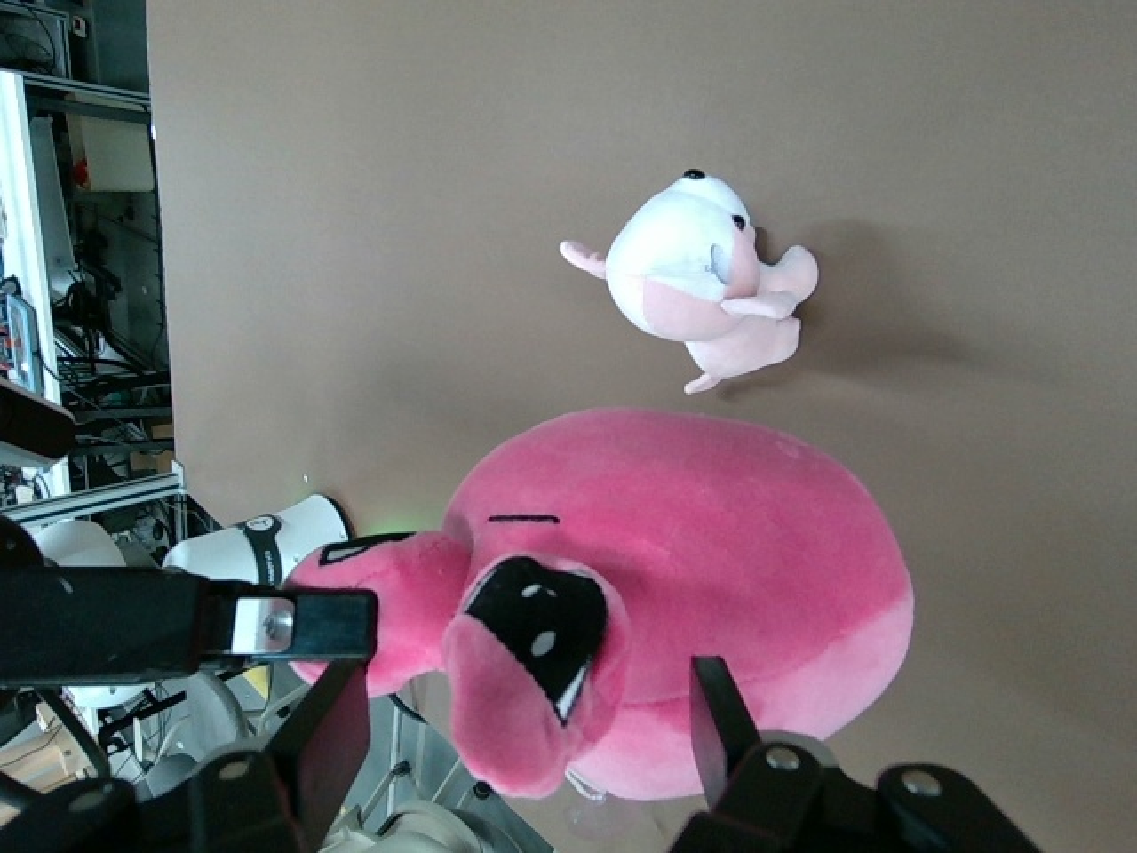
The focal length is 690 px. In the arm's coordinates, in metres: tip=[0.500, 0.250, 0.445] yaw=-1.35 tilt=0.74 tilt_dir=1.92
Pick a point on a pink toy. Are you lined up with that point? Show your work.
Pink toy: pixel (622, 542)
Spot straight below the gripper: (527, 679)
Offset right in the picture ≈ -0.020 m (as if seen from straight overhead; perspective puts the point's pixel right of the landing spot)
Offset up in the picture ≈ 0.011 m
Picture right, in the arm's axes = (cos(yaw), sin(yaw)) = (cos(-1.35), sin(-1.35)) = (0.219, -0.976)
Picture up, in the arm's axes = (-sin(yaw), cos(yaw)) = (0.976, 0.219)
Move = offset right · picture right + offset up · picture up = -0.020 · (0.219, -0.976) + 0.011 · (0.976, 0.219) = (0.006, 0.022) m
New position = tip + move = (0.500, 0.250) + (0.006, 0.022) = (0.506, 0.272) m
Length of the move = √(0.006² + 0.022²) = 0.023 m
Lined up (within 0.02 m)? 0.023 ≥ 0.02, so no
